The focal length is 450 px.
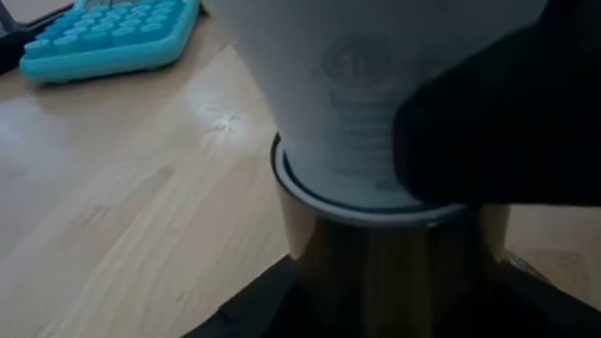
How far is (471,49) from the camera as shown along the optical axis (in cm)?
4.6

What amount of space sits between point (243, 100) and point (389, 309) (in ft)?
0.71

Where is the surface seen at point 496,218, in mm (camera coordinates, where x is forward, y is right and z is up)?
(65, 30, -7)

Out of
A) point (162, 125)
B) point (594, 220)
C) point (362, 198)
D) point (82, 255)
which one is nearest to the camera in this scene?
point (362, 198)

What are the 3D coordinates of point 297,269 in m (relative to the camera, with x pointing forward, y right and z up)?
(0.085, -0.001, -0.019)

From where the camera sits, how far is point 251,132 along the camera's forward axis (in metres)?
0.24

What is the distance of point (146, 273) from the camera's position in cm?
16.6

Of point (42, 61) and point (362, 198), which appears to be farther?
point (42, 61)

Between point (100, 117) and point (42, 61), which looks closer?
point (100, 117)

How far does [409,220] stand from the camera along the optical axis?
2.36 inches

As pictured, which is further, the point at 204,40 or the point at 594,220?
the point at 204,40

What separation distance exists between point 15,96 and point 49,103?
3.5 cm

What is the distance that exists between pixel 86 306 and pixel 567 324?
5.88 inches

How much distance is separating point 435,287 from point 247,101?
8.47 inches

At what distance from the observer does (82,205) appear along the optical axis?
0.687 feet

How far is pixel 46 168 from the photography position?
0.24 meters

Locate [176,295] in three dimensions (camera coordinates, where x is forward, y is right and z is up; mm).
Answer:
(156, -42, -43)

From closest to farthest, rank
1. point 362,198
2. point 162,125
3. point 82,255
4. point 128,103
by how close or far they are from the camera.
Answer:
point 362,198 < point 82,255 < point 162,125 < point 128,103

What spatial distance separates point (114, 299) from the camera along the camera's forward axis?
0.521 ft

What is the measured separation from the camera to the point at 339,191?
2.49 inches

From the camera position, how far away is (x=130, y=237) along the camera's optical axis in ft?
0.61

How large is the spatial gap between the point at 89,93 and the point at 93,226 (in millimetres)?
149

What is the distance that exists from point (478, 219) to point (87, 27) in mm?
350
